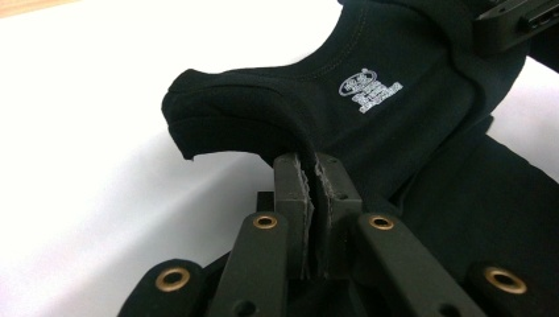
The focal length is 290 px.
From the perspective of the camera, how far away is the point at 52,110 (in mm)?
209

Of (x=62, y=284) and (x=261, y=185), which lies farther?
(x=261, y=185)

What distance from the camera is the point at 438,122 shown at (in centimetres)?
15.5

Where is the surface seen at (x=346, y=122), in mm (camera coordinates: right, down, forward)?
(30, -17, 131)

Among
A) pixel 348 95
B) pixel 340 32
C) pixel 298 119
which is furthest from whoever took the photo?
pixel 340 32

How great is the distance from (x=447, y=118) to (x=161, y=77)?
0.729 feet

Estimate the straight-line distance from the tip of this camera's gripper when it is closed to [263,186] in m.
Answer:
0.10

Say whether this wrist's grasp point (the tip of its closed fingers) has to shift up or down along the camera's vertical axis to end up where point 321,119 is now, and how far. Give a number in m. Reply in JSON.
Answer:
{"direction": "up", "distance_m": 0.025}

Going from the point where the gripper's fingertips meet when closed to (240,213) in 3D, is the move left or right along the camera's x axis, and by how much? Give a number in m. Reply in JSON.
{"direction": "left", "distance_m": 0.036}

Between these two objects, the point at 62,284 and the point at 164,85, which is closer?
the point at 62,284

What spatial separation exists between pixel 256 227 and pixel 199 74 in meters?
0.09

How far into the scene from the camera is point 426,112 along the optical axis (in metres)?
0.15

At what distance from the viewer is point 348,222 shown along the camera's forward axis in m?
0.08

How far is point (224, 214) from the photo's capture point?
0.19 meters

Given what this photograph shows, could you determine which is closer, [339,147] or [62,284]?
[339,147]

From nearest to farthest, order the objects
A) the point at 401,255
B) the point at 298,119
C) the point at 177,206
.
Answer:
1. the point at 401,255
2. the point at 298,119
3. the point at 177,206

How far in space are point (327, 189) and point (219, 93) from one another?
0.06 metres

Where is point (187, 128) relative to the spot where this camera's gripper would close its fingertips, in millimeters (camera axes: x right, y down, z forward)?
(-49, -20, 8)

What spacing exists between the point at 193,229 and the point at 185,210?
14mm

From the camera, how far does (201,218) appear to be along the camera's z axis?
18.9 cm

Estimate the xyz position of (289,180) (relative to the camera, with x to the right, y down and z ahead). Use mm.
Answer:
(3, 7, 89)

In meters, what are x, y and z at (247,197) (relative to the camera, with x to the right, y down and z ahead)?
(-0.023, 0.027, 0.203)

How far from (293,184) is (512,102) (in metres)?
0.39

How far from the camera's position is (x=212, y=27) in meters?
0.30

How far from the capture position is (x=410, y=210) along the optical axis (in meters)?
0.22

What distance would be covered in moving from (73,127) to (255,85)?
0.17 meters

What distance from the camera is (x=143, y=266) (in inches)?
6.57
